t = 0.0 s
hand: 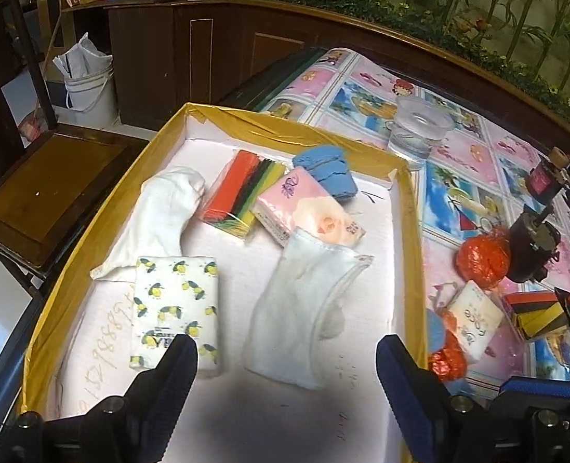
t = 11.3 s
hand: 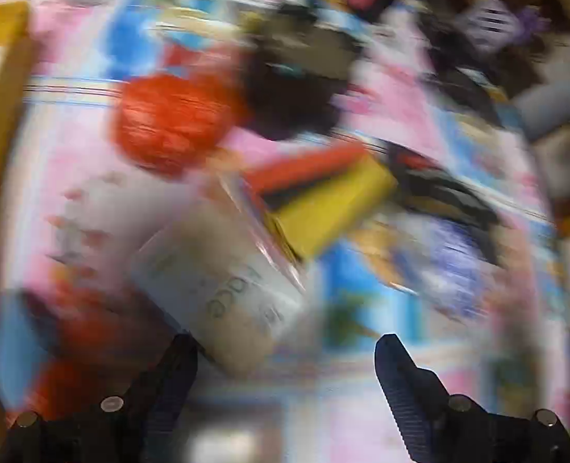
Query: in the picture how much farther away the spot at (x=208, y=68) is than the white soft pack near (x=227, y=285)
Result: About 2.7 centimetres
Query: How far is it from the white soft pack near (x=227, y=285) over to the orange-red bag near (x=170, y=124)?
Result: About 7.6 centimetres
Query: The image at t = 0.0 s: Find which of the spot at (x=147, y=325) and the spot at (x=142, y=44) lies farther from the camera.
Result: The spot at (x=142, y=44)
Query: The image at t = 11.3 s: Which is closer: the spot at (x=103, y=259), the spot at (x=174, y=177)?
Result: The spot at (x=103, y=259)
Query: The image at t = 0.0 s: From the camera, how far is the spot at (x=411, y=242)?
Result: About 24.7 centimetres
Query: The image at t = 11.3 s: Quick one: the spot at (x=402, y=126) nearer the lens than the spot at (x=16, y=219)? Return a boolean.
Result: False
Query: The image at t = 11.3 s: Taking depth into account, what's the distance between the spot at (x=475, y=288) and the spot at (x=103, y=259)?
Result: About 21.6 centimetres
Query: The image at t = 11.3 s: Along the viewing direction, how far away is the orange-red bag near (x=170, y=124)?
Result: About 13.1 centimetres
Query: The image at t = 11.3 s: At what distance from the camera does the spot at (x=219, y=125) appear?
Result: About 14.5 centimetres
